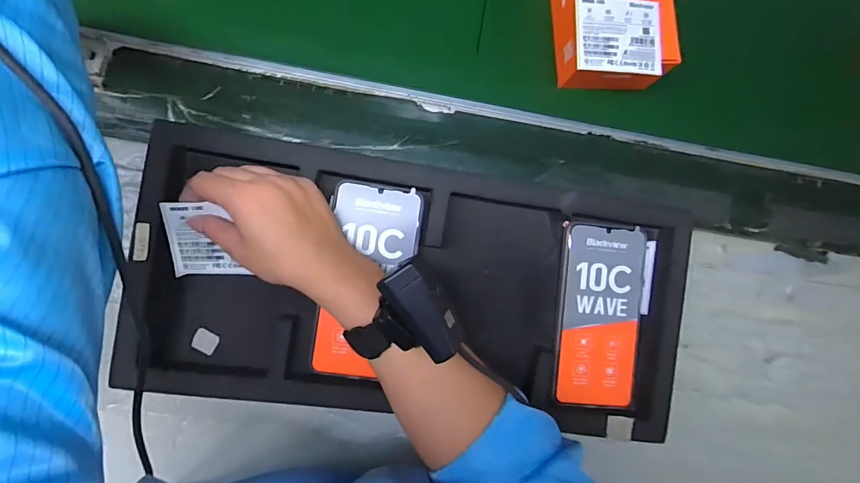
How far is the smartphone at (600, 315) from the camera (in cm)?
37.8
